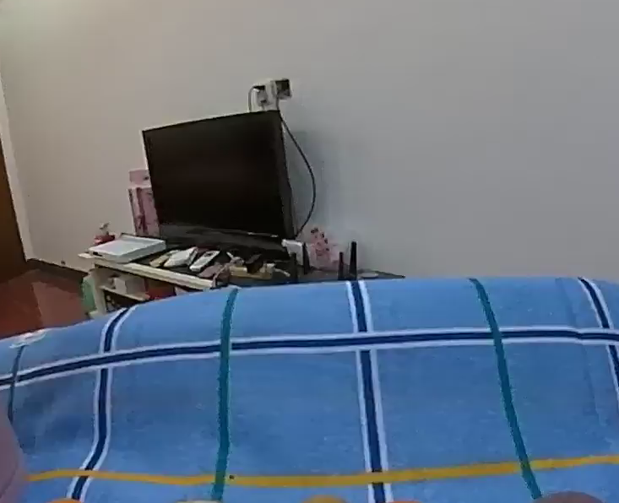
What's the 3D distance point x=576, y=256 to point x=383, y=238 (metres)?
0.62 m.

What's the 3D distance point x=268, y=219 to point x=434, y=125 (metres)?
0.66 m.

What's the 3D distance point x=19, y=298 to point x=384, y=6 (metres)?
3.25 m.

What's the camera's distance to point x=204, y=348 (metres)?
0.29 m.

